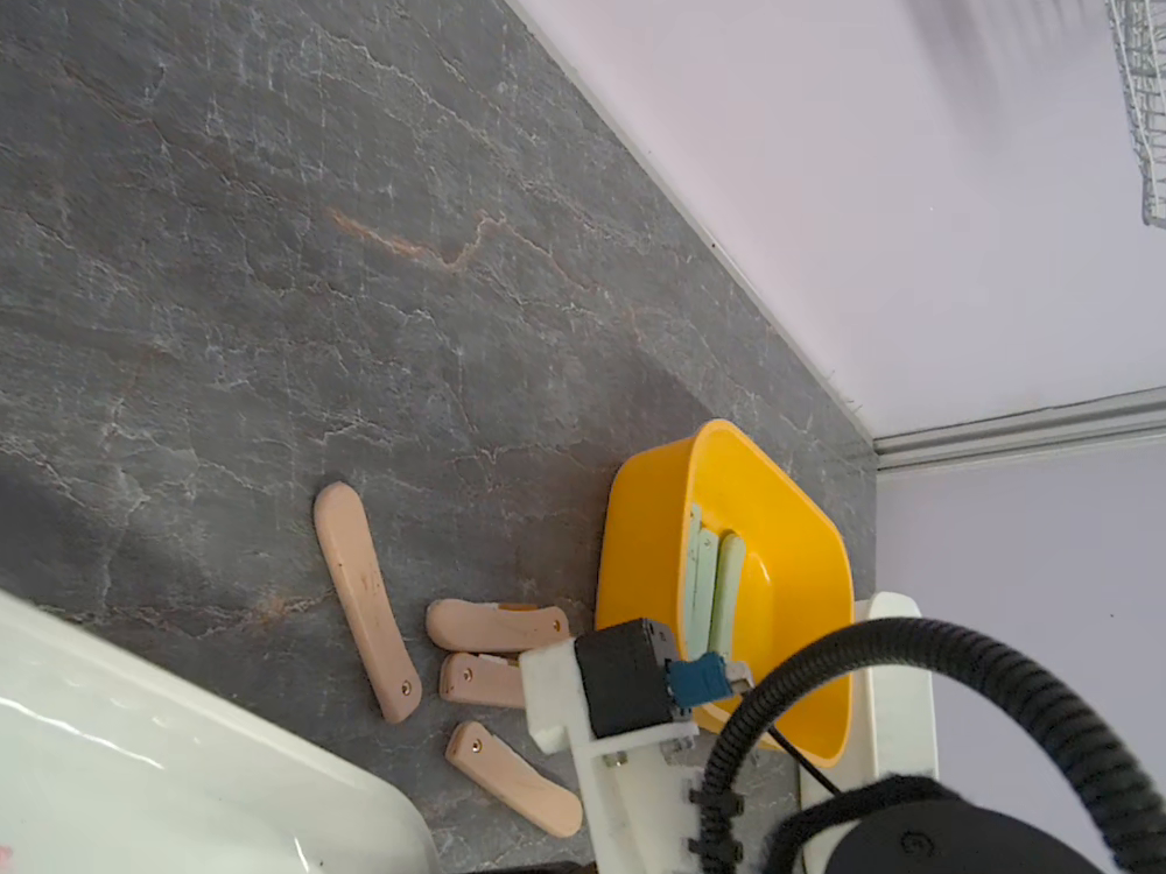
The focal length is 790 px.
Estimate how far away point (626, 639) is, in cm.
21.7
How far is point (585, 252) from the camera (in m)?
0.49
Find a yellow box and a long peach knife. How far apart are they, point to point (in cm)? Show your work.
Yellow box: at (796, 561), depth ≈ 60.4 cm
Long peach knife: at (338, 517), depth ≈ 32.7 cm
Offset across the image ≈ 30.4 cm
Depth offset = 60.4 − 32.7 = 27.7 cm
Straight-line distance = √(offset across the image² + depth offset²) = √(30.4² + 27.7²) = 41.1 cm
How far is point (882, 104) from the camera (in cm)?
53.2
